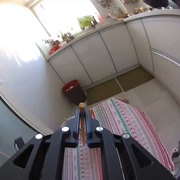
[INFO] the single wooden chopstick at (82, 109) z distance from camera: 0.116 metres
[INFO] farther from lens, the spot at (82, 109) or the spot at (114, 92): the spot at (114, 92)
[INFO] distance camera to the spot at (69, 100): 1.268 metres
